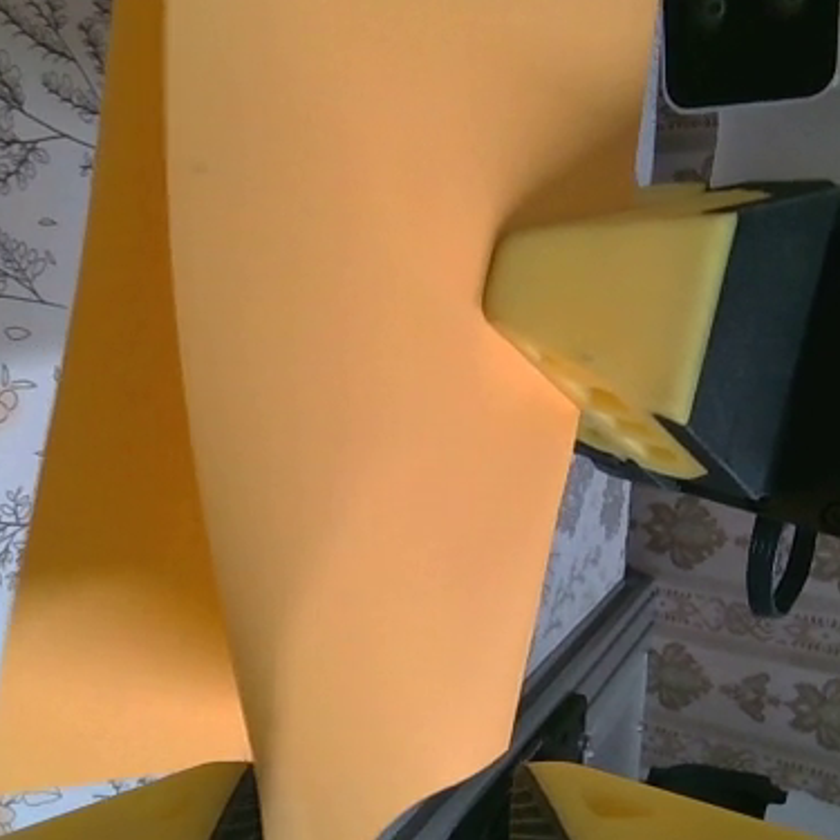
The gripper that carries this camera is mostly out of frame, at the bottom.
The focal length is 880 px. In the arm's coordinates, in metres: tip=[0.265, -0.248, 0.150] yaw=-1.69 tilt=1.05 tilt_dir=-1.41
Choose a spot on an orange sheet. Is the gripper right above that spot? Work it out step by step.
Orange sheet: at (386, 101)
Spot straight below the gripper: (88, 703)
Gap right in the picture ≈ 0.041 m
Gap up in the picture ≈ 0.080 m
Picture right, in the arm's axes = (cos(yaw), sin(yaw)) = (cos(-1.69), sin(-1.69)) = (-0.119, -0.993)
Picture up, in the arm's axes = (-sin(yaw), cos(yaw)) = (0.993, -0.119)
Move = gap right · picture right + gap up · picture up = 0.041 · (-0.119, -0.993) + 0.080 · (0.993, -0.119) = (0.075, -0.050) m
Target = tip + move = (0.265, -0.248) + (0.075, -0.050) = (0.340, -0.298) m
Distance to move = √(0.075² + (-0.050)²) = 0.090 m
Lined up (within 0.02 m)? 0.090 ≥ 0.02, so no
